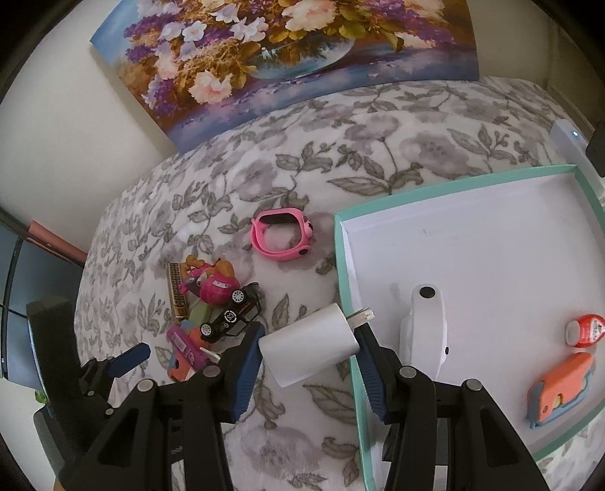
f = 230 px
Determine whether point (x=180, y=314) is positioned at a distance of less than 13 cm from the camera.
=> no
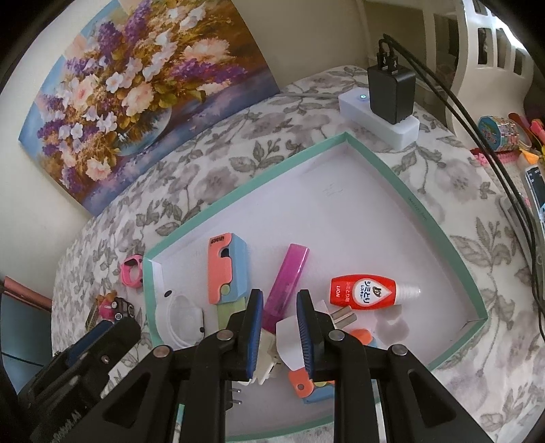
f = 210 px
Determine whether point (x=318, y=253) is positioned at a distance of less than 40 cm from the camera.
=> yes
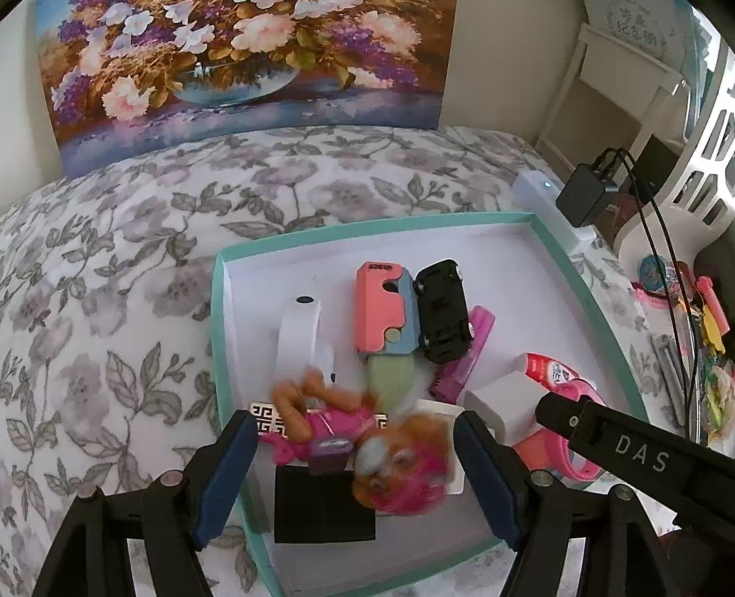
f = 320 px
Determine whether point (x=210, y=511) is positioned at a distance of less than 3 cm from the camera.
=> no
